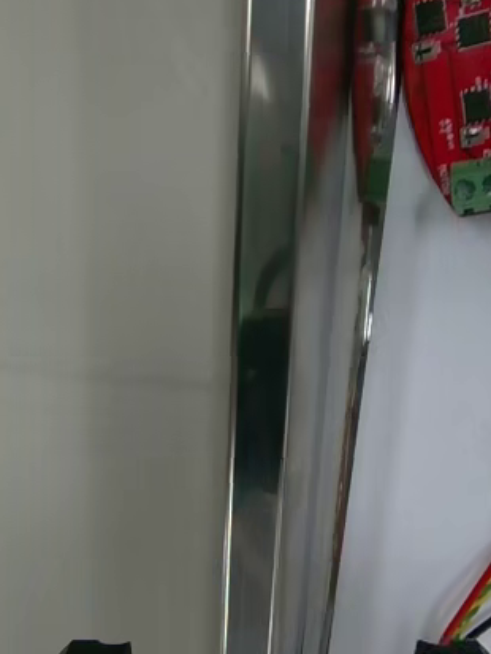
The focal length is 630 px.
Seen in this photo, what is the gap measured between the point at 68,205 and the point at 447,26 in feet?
0.295

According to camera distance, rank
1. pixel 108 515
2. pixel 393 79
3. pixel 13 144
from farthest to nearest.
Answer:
pixel 108 515 > pixel 13 144 > pixel 393 79

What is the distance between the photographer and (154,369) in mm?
156

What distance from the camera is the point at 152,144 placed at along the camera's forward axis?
14.1 cm

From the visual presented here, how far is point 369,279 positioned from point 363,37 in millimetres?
48

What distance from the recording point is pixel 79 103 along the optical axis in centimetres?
14.3

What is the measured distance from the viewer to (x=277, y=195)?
0.353 ft

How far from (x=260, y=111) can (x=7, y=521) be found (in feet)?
0.452

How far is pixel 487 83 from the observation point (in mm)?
119

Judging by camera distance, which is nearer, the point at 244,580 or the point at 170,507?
the point at 244,580

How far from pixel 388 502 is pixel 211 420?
48mm

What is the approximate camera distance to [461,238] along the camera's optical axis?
13.1 centimetres

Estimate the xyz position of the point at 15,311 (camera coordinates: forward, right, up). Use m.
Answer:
(0.160, -0.058, 0.004)

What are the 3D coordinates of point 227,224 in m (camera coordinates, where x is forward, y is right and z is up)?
(0.142, -0.004, 0.023)

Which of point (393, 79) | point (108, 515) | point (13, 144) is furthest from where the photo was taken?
point (108, 515)

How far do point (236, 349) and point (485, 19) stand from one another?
0.077 meters

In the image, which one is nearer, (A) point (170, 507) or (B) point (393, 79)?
(B) point (393, 79)

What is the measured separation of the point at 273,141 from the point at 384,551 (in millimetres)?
105

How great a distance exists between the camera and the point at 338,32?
4.23 inches

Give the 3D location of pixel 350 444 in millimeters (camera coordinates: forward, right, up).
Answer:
(147, 25, -28)

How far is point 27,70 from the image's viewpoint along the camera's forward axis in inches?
5.66

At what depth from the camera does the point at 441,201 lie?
5.13 inches

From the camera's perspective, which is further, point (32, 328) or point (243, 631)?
point (32, 328)
